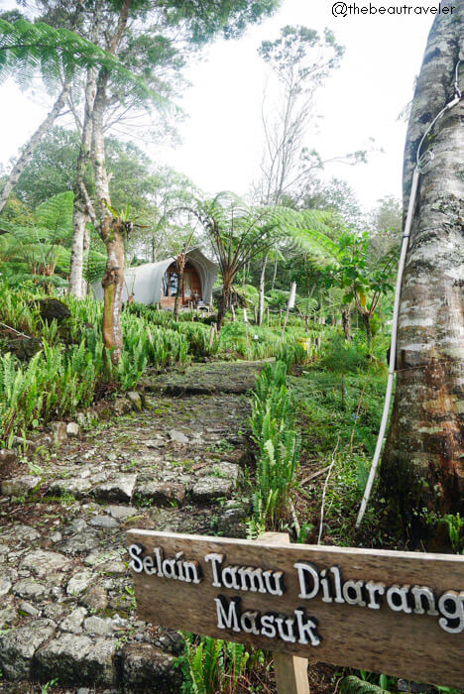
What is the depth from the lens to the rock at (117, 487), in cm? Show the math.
Edges: (93, 489), (134, 490)
True size across the line of sight ≈ 23.9 cm
Size in the image = √((134 − 93)² + (490 − 489)²) = 41 px
Focal length ≈ 390 px
Depth = focal length × true size / size in the image = 390 × 23.9 / 41 = 227.3 cm
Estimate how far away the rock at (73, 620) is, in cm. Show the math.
Edges: (80, 606), (72, 633)
True size across the line of sight ≈ 10.2 cm
Size in the image = √((80 − 72)² + (633 − 606)²) = 28 px
Depth = focal length × true size / size in the image = 390 × 10.2 / 28 = 142.1 cm
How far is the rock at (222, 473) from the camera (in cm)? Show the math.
Edges: (199, 469), (241, 480)
True size across the line of sight ≈ 26.9 cm
Size in the image = √((241 − 199)² + (480 − 469)²) = 43 px
Depth = focal length × true size / size in the image = 390 × 26.9 / 43 = 244.0 cm
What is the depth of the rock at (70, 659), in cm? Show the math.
Edges: (34, 660), (115, 667)
True size across the line of sight ≈ 27.2 cm
Size in the image = √((115 − 34)² + (667 − 660)²) = 81 px
Depth = focal length × true size / size in the image = 390 × 27.2 / 81 = 131.0 cm
